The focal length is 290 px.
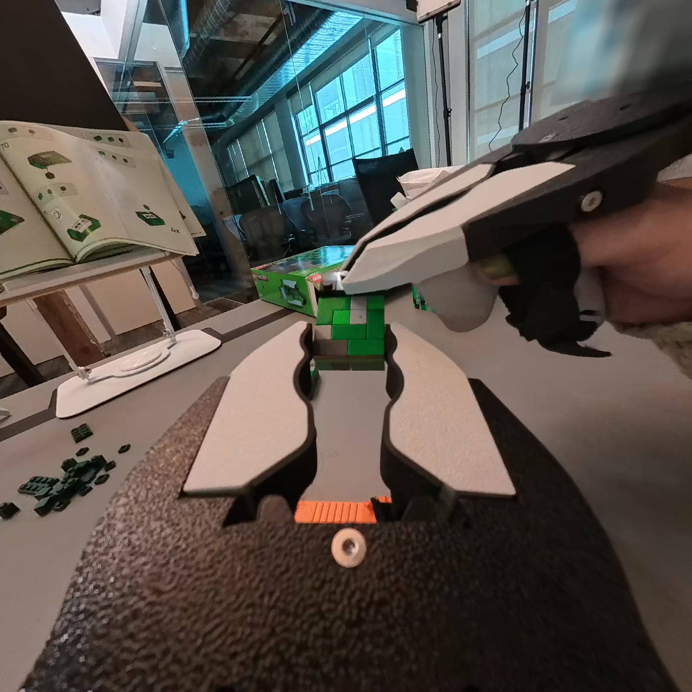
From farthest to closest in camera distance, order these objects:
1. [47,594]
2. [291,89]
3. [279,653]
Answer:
[291,89], [47,594], [279,653]

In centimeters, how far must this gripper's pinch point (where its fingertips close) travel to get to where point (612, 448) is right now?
19.5

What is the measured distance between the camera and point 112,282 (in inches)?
122.60

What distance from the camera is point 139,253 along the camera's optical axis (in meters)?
0.430

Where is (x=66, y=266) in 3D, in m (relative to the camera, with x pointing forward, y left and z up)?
(0.373, 0.360, 0.102)

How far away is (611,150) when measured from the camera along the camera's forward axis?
9.3 cm

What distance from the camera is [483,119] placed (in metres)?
3.576

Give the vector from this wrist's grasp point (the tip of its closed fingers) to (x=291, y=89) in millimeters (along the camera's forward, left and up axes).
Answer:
(4718, 915, 4291)

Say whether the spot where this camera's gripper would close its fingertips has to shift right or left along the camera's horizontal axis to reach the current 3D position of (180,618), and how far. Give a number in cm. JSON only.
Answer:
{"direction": "left", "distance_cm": 2.5}

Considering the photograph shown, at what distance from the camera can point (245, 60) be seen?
440.8 centimetres

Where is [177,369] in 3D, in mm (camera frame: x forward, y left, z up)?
(444, 257, -36)

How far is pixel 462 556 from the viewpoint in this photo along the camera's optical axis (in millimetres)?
49

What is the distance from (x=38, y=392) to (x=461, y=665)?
67.5 cm

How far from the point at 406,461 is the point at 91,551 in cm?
6.3

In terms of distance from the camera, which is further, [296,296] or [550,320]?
[296,296]

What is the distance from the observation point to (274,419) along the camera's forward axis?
3.09 inches

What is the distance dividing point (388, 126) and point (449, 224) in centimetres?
538.4

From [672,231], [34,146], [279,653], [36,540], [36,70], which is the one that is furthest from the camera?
[36,70]

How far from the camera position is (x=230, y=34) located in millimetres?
3689

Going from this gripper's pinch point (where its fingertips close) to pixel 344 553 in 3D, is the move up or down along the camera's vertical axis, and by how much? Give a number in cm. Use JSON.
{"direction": "down", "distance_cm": 4.6}

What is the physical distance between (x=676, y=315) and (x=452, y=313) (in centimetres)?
9.9

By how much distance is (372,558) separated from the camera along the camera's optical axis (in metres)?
0.049

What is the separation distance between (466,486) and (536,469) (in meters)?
0.018

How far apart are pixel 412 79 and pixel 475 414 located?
489.3 cm

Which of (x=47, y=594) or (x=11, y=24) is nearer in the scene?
(x=47, y=594)

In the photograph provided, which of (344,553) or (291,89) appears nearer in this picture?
(344,553)

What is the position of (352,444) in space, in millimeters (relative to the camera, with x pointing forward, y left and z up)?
(238, -5, -81)
